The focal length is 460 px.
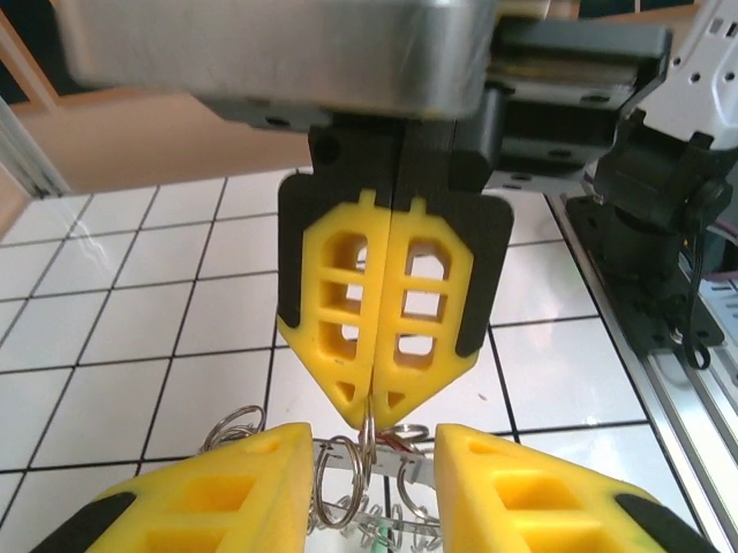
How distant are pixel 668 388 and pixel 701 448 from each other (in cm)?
4.8

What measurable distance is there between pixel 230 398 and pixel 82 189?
54.3cm

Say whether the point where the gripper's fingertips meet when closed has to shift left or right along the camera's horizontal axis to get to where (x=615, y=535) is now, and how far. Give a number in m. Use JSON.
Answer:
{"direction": "right", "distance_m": 0.029}

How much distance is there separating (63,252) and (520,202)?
1.837 ft

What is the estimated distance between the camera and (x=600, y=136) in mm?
112

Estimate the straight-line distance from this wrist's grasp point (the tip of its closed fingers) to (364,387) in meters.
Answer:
0.023

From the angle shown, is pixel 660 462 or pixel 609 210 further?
pixel 609 210

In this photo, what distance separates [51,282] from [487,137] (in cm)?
59.3

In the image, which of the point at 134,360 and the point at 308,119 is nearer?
the point at 308,119

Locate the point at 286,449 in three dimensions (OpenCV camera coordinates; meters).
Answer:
(-0.014, 0.029, 0.078)

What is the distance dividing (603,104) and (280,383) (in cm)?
35.1

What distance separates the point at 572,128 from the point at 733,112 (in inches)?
10.50

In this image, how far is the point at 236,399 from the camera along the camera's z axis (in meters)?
0.396

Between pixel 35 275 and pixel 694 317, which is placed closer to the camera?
pixel 694 317

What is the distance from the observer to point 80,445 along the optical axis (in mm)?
386

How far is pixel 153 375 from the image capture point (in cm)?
42.5

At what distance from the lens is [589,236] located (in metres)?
0.459

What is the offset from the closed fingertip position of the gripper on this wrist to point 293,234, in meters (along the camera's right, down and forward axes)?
(-0.018, -0.044, 0.012)

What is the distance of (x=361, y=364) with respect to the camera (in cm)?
11.4

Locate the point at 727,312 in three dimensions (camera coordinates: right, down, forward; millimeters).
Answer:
(311, 29, 390)

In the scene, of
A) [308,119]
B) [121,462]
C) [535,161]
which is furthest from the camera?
[121,462]

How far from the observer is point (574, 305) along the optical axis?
0.416 metres

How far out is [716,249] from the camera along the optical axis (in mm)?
432

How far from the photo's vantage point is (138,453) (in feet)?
1.226

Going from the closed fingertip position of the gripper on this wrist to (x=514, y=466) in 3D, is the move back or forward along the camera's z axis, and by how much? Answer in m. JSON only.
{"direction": "back", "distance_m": 0.021}

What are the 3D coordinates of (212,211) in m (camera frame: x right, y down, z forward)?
(-0.198, -0.087, 0.584)

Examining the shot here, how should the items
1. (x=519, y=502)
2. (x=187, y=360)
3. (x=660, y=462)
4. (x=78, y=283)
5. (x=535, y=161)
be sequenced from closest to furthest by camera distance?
(x=519, y=502), (x=535, y=161), (x=660, y=462), (x=187, y=360), (x=78, y=283)
